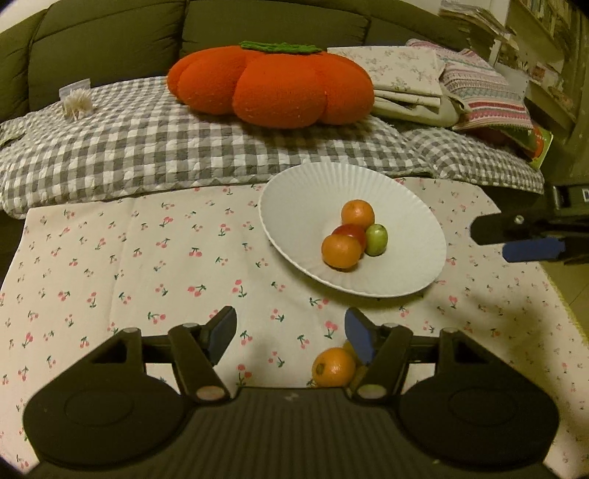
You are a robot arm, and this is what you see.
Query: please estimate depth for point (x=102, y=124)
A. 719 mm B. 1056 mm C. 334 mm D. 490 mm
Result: C
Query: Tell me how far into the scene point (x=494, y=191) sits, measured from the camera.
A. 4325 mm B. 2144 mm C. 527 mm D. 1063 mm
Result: C
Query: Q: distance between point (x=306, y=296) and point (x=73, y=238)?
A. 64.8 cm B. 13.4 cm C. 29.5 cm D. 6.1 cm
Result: C
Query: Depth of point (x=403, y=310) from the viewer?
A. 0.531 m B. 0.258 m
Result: B
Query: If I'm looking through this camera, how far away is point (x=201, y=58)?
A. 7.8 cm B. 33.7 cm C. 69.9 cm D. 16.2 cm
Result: B
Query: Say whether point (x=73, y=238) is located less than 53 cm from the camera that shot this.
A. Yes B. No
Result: A
